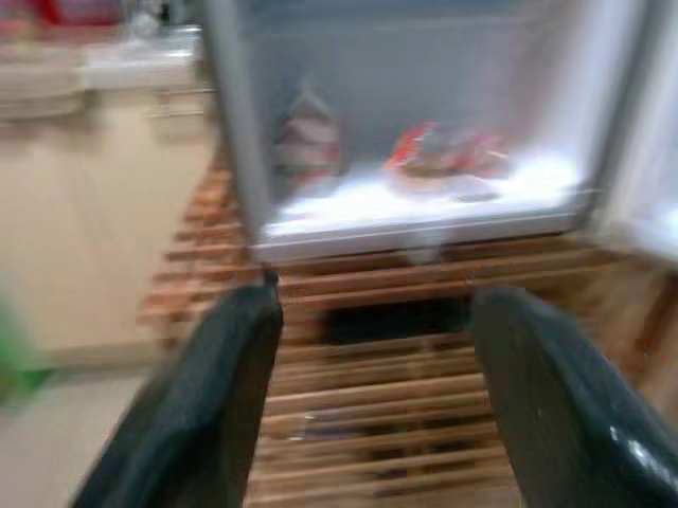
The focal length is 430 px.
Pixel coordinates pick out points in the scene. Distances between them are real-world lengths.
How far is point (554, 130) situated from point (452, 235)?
7.44 inches

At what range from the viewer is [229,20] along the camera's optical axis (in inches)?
13.64

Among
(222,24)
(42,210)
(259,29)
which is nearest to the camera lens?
(222,24)

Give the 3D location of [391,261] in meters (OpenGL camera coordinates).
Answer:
(0.054, -0.004, -0.468)

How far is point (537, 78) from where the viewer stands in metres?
0.522

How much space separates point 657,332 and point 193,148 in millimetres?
801

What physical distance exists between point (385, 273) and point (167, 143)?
1.930ft

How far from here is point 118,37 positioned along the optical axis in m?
1.038

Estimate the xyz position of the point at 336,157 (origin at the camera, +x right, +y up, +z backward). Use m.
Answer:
(-0.005, 0.115, -0.493)

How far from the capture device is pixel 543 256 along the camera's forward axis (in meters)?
0.462

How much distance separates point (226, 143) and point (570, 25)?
0.382m

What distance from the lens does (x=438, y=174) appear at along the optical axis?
48.9cm

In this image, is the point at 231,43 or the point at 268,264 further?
the point at 268,264

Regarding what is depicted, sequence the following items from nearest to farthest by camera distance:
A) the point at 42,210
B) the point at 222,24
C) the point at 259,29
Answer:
1. the point at 222,24
2. the point at 259,29
3. the point at 42,210

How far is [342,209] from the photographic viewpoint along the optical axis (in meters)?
0.473

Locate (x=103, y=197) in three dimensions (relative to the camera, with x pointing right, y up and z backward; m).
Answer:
(-0.478, 0.124, -0.866)

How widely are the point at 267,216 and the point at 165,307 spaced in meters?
0.134

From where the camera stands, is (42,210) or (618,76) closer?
(618,76)

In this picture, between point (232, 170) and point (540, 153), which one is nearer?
point (232, 170)

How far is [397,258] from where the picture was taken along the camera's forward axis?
1.534ft

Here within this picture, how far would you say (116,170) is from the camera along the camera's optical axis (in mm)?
848

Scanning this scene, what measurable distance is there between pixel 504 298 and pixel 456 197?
0.413 m

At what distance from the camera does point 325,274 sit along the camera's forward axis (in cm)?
46.3
